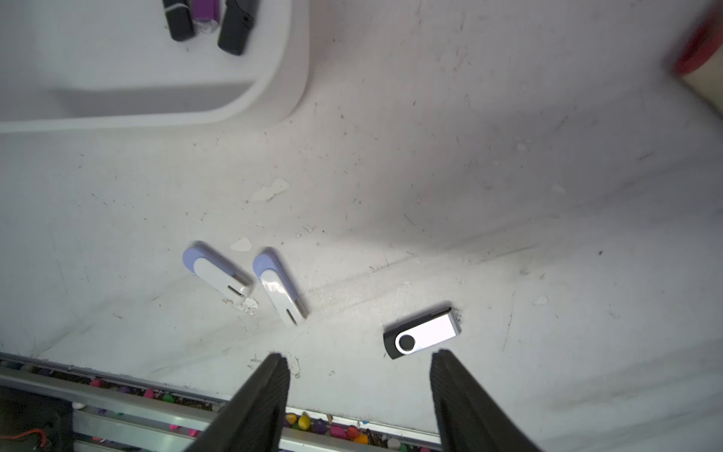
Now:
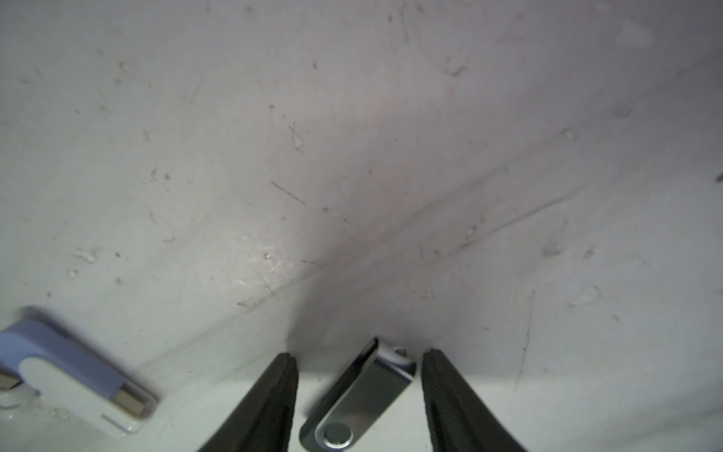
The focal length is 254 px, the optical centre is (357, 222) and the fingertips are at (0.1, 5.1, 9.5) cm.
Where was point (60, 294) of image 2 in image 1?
[287, 244]
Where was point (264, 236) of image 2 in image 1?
[391, 236]
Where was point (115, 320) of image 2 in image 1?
[307, 263]
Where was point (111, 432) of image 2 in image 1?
[286, 322]
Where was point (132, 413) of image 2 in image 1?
[301, 313]
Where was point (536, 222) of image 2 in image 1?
[517, 256]
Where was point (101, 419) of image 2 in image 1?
[285, 311]
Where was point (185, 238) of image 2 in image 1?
[357, 230]
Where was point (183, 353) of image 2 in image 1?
[332, 288]
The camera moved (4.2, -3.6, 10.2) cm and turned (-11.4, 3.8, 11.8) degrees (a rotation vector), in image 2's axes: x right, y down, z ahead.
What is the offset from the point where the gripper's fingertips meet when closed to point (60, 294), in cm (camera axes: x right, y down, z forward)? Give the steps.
Same point in image 1: (287, 244)
Lens distortion: small
Corrected for the turn = (287, 244) rotated by (11.4, -3.8, -11.8) degrees = (270, 209)
Shift in x = 270 - 60 = 210 px
Pixels from centre = 270 - 357 = -87 px
Depth = (focal length * move right - pixels from centre * move ahead) / shift = (254 * 4.2 - (-87) * 10.2) / 210 = (1066.8 - (-887.4)) / 210 = 1954.2 / 210 = 9.3 cm
Right of the camera: about -11.0 cm
Down from the camera: about 2.5 cm
From the fingertips = (right, down, depth) - fingertips = (-11.0, 2.5, 9.3) - (0.1, 5.1, 9.5) = (-11.1, -2.6, -0.2) cm
Is that point where the fingertips would close? no
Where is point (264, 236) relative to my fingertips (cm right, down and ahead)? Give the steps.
Same point in image 1: (391, 236)
Lens distortion: small
Corrected for the turn = (391, 236) rotated by (11.4, -3.8, -11.8) degrees = (371, 180)
Shift in x = 371 - 264 = 107 px
Pixels from centre = 371 - 357 = 14 px
Depth = (focal length * move right - pixels from centre * move ahead) / shift = (254 * 4.2 - 14 * 10.2) / 107 = (1066.8 - 142.8) / 107 = 924 / 107 = 8.6 cm
Right of the camera = (x - centre x) * depth / focal length = (264 - 357) * 8.6 / 254 = -3.1 cm
Down from the camera = (y - centre y) * depth / focal length = (236 - 222) * 8.6 / 254 = 0.5 cm
From the fingertips = (right, down, depth) - fingertips = (-3.1, 0.5, 8.6) - (0.1, 5.1, 9.5) = (-3.2, -4.6, -0.9) cm
Is that point where the fingertips would close? no
